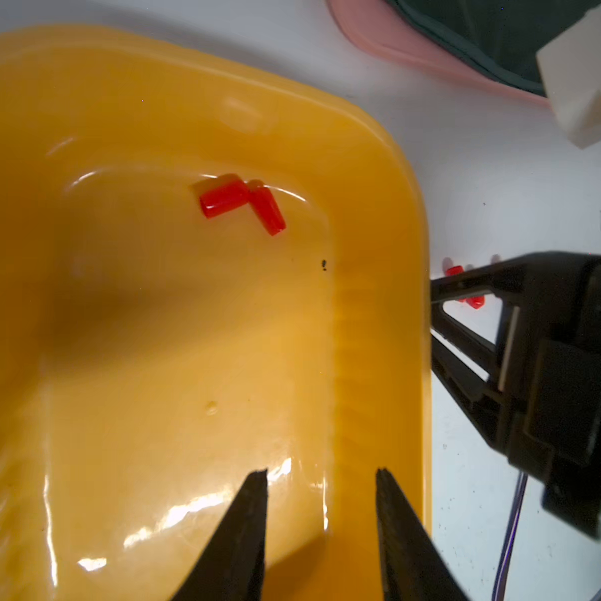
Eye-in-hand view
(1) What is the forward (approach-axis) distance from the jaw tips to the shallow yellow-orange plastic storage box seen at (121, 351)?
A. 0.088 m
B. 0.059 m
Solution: B. 0.059 m
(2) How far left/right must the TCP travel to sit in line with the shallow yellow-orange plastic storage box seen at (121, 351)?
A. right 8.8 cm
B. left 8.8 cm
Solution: B. left 8.8 cm
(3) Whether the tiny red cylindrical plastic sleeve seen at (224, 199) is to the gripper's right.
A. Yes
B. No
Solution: B. No
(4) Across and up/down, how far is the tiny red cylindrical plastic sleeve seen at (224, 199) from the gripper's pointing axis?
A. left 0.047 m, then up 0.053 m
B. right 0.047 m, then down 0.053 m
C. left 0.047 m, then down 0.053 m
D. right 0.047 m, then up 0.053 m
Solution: A. left 0.047 m, then up 0.053 m
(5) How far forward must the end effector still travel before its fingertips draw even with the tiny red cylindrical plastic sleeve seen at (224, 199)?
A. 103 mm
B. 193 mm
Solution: A. 103 mm
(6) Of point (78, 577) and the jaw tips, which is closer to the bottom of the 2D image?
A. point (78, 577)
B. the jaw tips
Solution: A. point (78, 577)
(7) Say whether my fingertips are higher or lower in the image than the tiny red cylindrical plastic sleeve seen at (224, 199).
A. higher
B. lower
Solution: B. lower
